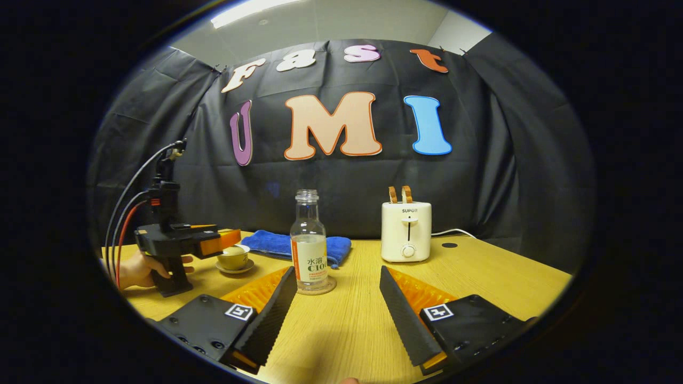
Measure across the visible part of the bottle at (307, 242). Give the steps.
Real size ≈ 6.3 cm
Edge pixels: (291, 245), (326, 239)
Apparent size = √((326 − 291)² + (245 − 239)²) = 36 px
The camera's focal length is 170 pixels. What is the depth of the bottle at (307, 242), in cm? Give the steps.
Depth = focal length × real size ÷ apparent size = 170 × 6.3 ÷ 36 = 29.8 cm
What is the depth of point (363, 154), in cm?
61.8
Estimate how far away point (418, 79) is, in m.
0.570
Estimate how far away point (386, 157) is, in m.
0.610
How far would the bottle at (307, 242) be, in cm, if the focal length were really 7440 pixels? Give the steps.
Depth = focal length × real size ÷ apparent size = 7440 × 6.3 ÷ 36 = 1302.0 cm
